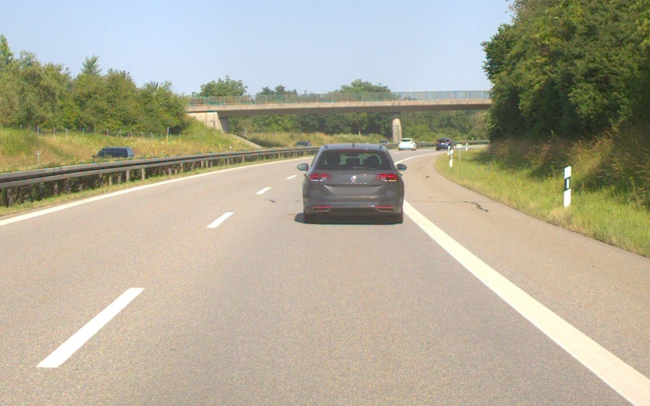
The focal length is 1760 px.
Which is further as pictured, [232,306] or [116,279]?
[116,279]

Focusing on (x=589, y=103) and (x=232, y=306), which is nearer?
(x=232, y=306)

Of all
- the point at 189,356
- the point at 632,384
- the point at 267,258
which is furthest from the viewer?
the point at 267,258

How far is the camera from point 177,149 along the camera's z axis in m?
65.4

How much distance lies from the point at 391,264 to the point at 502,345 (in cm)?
787

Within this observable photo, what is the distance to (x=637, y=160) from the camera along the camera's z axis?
161ft

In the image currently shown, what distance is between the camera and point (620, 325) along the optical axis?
47.6 feet

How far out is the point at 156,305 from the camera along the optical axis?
1568cm

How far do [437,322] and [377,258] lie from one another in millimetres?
7324

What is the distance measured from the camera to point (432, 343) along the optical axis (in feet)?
43.2

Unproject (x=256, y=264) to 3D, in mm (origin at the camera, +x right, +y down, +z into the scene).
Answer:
(-812, 717, 20712)

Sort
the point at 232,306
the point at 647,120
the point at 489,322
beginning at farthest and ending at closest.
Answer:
the point at 647,120 > the point at 232,306 > the point at 489,322

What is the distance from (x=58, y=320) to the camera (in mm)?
14352

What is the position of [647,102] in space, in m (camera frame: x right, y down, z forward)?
(9.50, -2.96, 51.97)

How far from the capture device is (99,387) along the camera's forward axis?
34.8ft

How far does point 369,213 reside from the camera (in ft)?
94.9

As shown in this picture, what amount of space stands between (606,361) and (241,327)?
320 centimetres

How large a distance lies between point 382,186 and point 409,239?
2.99 m

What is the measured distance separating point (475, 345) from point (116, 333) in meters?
2.72

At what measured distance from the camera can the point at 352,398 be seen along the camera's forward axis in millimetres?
10294

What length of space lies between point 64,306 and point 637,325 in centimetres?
497

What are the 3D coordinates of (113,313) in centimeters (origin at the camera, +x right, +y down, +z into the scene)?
(-178, 92, 1488)

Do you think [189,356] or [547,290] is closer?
[189,356]
